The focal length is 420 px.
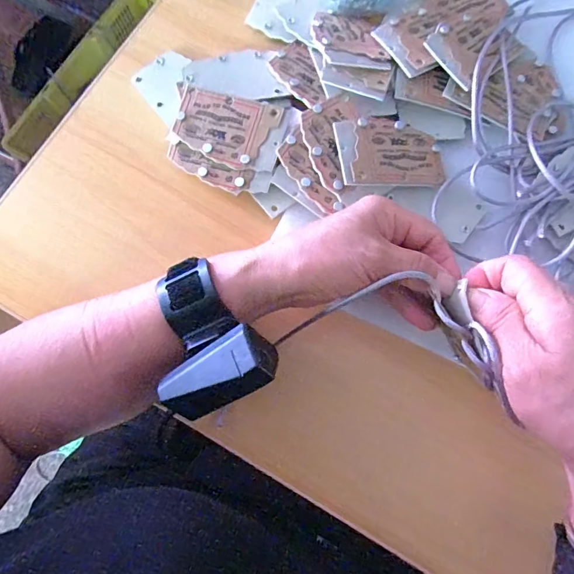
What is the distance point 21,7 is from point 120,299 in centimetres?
117.8

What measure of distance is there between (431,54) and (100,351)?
0.320 meters

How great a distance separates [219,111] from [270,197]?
0.254 feet

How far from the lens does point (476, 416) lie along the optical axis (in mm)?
309

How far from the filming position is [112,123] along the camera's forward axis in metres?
0.347

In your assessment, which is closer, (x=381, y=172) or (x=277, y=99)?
(x=381, y=172)

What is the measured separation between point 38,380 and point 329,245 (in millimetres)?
189

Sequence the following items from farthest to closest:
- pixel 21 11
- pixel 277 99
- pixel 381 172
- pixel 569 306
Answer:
1. pixel 21 11
2. pixel 277 99
3. pixel 381 172
4. pixel 569 306

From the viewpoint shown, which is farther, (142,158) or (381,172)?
(142,158)

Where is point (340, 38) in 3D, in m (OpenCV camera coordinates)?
(0.042, -0.194, 0.327)

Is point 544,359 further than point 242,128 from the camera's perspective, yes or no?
No

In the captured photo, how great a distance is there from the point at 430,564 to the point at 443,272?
0.678 feet

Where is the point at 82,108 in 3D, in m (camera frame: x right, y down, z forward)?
(-0.171, -0.149, 0.349)

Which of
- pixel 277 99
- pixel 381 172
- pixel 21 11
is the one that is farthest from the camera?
pixel 21 11

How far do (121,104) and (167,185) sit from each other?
85mm

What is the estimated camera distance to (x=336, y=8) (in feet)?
1.171

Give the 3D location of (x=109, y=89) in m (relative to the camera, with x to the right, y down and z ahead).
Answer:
(-0.150, -0.167, 0.353)

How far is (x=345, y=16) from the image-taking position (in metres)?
0.359

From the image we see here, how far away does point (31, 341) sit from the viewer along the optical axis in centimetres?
25.6

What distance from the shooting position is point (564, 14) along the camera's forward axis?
0.358 meters

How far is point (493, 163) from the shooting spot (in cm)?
32.0

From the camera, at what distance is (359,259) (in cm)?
24.3

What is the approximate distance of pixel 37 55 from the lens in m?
1.130
